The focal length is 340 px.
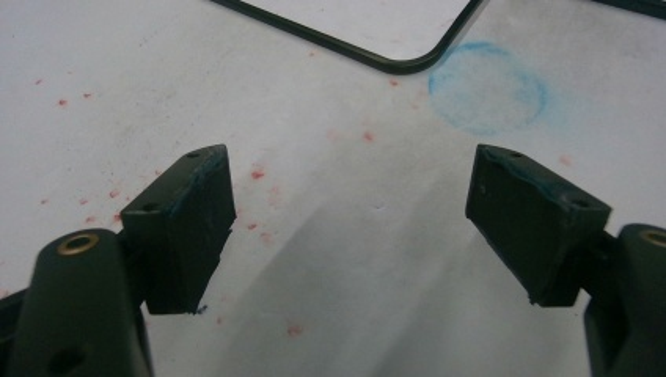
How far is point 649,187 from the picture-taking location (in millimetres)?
113

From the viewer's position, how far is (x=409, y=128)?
13.4cm

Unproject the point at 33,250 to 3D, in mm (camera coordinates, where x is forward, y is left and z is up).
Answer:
(128, 113, -23)

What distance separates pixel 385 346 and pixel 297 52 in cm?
12.9

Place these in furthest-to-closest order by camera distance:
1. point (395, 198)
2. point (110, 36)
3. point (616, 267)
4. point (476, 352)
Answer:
point (110, 36) → point (395, 198) → point (476, 352) → point (616, 267)

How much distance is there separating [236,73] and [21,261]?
0.368ft

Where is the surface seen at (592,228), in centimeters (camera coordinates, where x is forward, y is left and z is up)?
(6.9, -5.3, -0.8)

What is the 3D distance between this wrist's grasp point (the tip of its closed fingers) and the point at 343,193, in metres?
0.018

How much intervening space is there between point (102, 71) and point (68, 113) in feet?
0.089

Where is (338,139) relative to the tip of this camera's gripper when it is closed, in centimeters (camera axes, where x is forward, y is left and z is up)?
(2.7, 0.3, 1.5)

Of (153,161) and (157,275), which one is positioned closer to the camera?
(157,275)

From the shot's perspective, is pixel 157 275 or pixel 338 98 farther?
pixel 338 98

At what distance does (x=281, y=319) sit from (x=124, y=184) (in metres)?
0.085

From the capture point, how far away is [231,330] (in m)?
0.108

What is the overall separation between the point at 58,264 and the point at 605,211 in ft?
0.353

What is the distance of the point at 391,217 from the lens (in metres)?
0.119

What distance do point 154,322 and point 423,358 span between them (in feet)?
0.279

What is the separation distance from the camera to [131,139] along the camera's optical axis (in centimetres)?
14.7

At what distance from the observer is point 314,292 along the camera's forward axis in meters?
0.110

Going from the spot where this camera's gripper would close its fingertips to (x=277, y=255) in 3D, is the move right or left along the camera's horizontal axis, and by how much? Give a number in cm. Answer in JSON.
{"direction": "left", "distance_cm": 2.4}

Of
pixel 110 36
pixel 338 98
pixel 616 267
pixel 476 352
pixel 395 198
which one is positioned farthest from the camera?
pixel 110 36

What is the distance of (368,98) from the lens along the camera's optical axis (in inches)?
5.60

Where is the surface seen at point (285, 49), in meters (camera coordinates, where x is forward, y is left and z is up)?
(0.160, 0.023, 0.066)

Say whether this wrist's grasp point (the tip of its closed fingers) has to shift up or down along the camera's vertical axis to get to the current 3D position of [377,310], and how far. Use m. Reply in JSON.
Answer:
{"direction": "down", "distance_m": 0.042}

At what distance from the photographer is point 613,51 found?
0.458ft

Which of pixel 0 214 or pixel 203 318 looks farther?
pixel 0 214

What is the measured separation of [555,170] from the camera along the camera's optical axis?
12.0 centimetres
